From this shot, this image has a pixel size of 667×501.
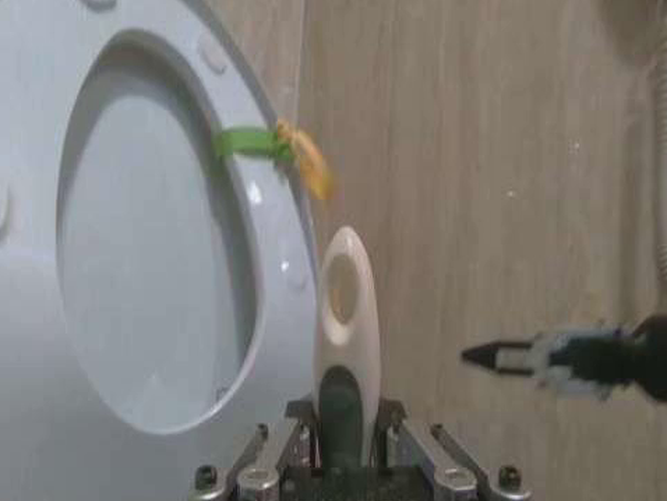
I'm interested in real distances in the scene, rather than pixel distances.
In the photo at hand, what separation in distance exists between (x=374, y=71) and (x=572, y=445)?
23.99 inches

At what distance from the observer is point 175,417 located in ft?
1.495

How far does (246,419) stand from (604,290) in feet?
1.648

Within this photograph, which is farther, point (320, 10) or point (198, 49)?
point (320, 10)

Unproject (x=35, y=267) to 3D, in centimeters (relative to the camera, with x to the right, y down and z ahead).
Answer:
(-21.4, 0.9, 32.1)

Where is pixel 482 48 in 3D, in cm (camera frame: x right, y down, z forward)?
(25.2, -25.8, 78.6)

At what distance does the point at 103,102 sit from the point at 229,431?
10.89 inches

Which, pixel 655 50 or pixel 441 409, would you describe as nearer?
pixel 655 50

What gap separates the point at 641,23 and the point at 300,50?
2.127ft

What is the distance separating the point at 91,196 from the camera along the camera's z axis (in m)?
0.432

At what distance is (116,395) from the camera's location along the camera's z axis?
16.55 inches

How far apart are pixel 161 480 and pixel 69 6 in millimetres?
330

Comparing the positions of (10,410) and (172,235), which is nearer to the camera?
(10,410)

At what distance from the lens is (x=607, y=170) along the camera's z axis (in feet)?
2.120

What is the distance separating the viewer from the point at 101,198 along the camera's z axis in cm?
43.9

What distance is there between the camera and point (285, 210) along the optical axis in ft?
1.779

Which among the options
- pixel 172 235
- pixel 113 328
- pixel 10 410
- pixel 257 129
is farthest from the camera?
pixel 257 129

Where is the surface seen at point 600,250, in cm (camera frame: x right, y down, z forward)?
(37.3, 0.0, 63.7)

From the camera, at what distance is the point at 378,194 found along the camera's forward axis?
88.4cm

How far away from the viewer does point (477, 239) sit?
74.9cm

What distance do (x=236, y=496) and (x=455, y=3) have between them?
837 millimetres

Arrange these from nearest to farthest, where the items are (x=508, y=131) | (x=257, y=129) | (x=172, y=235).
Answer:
1. (x=172, y=235)
2. (x=257, y=129)
3. (x=508, y=131)

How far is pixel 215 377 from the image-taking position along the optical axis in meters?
0.498
